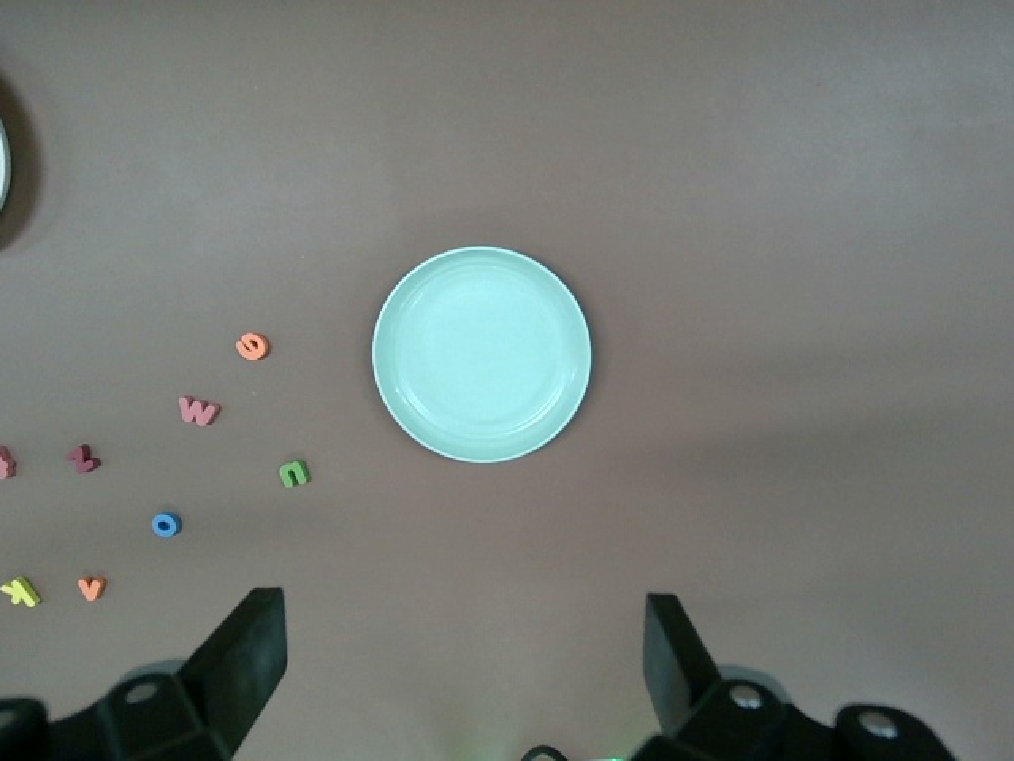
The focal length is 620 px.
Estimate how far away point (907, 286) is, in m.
0.558
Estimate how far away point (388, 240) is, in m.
0.561
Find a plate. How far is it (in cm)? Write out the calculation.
Location: (480, 336)
Edge pixels: (373, 354), (590, 354)
Span in the image = 590 − 373 = 217 px
Real span ≈ 19.7 cm
Depth = focal length × real span ÷ span in the image = 620 × 19.7 ÷ 217 = 56.3 cm
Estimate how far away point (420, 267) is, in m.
0.541
